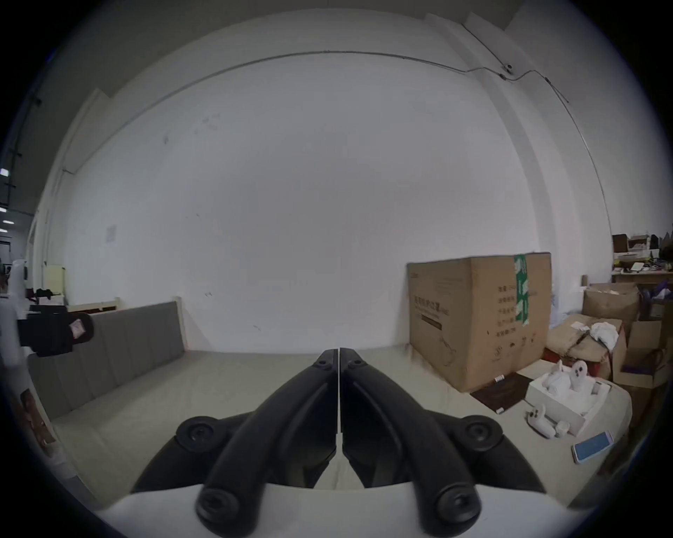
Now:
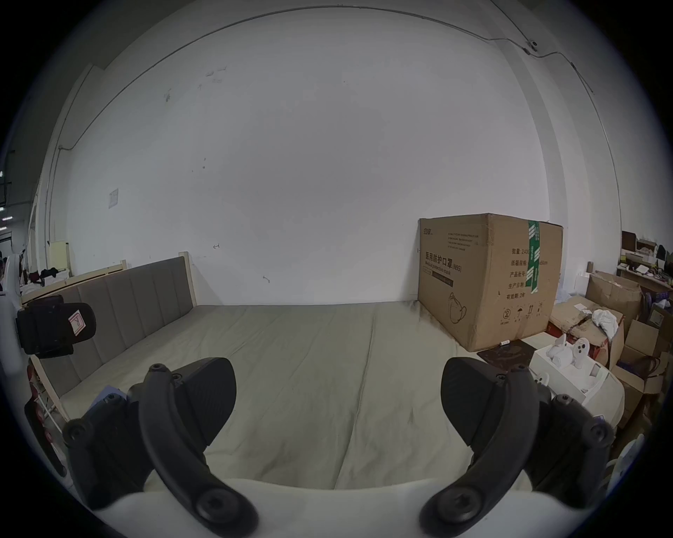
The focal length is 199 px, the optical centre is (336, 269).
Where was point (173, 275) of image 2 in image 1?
[165, 319]
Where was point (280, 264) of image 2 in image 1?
[271, 313]
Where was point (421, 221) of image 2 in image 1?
[408, 265]
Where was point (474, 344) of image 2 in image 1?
[466, 385]
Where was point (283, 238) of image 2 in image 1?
[272, 287]
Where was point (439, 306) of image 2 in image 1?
[430, 349]
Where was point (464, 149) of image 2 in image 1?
[447, 188]
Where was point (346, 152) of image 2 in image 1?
[332, 202]
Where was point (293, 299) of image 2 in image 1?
[284, 347]
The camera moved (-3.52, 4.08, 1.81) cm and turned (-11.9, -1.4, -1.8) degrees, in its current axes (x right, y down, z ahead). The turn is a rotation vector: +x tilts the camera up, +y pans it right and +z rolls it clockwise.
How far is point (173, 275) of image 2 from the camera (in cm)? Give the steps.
Match in image 1: (165, 319)
Lens distortion: too large to triangulate
Estimated depth ≈ 97.0 cm
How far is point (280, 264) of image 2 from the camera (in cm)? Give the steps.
Match in image 1: (271, 313)
Lens distortion: small
Corrected for the turn = (271, 313) rotated by (11.9, 1.4, 1.8) degrees = (277, 269)
Shift in y = 269 - 264 = 5 px, too small to triangulate
Estimated depth ≈ 114.8 cm
